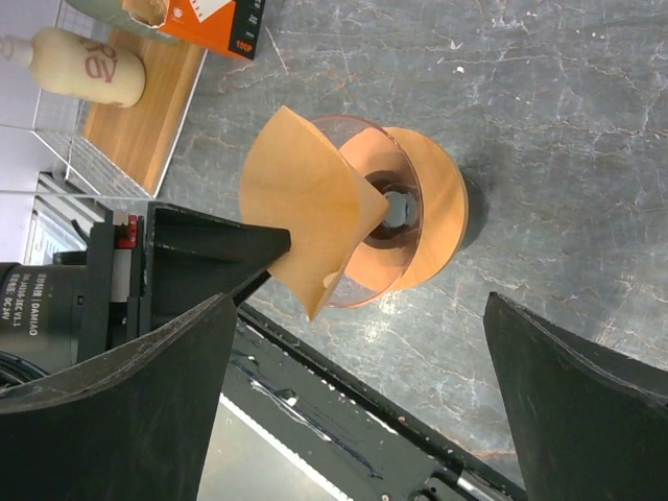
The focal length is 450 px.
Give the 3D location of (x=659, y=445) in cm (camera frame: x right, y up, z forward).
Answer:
(4.5, -2.7, 5.9)

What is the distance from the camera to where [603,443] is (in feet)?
0.242

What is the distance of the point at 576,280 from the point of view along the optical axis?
39.2 cm

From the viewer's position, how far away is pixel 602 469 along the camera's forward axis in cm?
7.4

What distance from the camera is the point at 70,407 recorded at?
6.9 centimetres

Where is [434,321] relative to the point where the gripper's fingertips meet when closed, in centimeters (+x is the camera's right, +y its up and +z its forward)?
(9.9, -5.8, 31.9)

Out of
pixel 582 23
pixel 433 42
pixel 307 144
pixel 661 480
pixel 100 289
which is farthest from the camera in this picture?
pixel 433 42

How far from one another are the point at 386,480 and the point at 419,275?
12.24 inches

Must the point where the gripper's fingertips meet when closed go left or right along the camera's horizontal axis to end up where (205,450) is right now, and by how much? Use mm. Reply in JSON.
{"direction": "left", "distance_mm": 43}

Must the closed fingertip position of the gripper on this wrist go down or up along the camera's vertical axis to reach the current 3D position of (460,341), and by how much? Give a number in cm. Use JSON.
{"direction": "down", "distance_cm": 7.6}

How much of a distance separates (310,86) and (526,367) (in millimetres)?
476

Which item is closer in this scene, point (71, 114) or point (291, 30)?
point (291, 30)

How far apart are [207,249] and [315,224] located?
5.6 centimetres

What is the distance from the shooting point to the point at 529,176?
407 millimetres

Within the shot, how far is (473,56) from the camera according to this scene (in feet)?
1.392

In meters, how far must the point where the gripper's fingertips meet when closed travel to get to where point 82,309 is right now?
0.125

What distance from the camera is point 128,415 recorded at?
85 millimetres

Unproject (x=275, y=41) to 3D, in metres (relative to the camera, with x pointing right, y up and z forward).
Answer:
(-0.070, 0.252, 0.546)

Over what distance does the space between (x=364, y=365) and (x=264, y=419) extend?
0.575ft

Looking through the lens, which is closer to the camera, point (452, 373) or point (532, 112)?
point (532, 112)

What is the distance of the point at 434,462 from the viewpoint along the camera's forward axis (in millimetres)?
481

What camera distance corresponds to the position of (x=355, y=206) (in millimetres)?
231

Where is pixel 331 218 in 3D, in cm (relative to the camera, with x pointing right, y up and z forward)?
(-0.1, 1.7, 23.6)

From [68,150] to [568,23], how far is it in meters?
0.770

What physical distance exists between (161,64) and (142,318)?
1.769 feet

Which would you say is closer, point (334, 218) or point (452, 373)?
point (334, 218)

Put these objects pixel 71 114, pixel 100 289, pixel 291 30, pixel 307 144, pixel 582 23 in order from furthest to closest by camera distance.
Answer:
pixel 71 114 → pixel 291 30 → pixel 582 23 → pixel 307 144 → pixel 100 289
